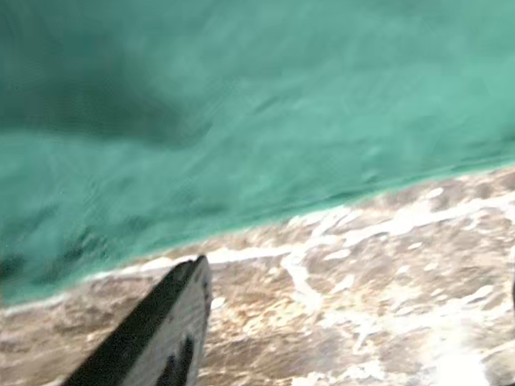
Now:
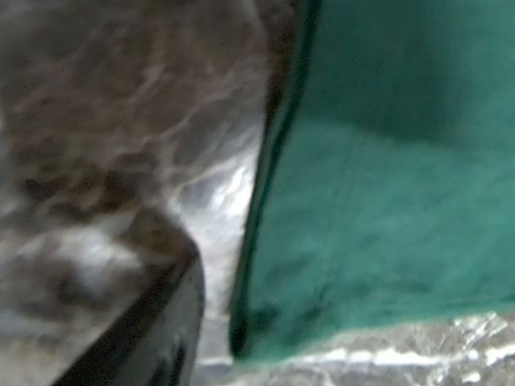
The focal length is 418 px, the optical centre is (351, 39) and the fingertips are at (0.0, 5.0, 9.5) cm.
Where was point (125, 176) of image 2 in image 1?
out of view
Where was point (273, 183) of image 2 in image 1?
out of view
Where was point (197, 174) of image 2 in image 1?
out of view
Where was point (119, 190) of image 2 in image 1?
out of view
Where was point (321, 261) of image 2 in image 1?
[70, 210]
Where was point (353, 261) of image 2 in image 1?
[114, 203]
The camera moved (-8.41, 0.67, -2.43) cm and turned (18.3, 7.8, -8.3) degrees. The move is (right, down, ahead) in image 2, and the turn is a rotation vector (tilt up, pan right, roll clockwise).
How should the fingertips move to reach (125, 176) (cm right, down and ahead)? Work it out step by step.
In image 1: out of view, so can't triangulate
Depth ≈ 8.2 cm
Right of the camera ≈ -4.4 cm
Down from the camera ≈ 2.5 cm
Offset = (right, down, depth) − fingertips = (-4.4, 2.5, 8.2) − (0.0, 5.0, 9.5) = (-4.4, -2.5, -1.3) cm
Between the fingers? no
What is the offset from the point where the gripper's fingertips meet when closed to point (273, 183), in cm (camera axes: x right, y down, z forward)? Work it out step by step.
In image 1: out of view, so can't triangulate
Depth ≈ 9.6 cm
Right of the camera ≈ -1.8 cm
Down from the camera ≈ 3.1 cm
Offset = (right, down, depth) − fingertips = (-1.8, 3.1, 9.6) − (0.0, 5.0, 9.5) = (-1.8, -1.9, 0.1) cm
Between the fingers? maybe
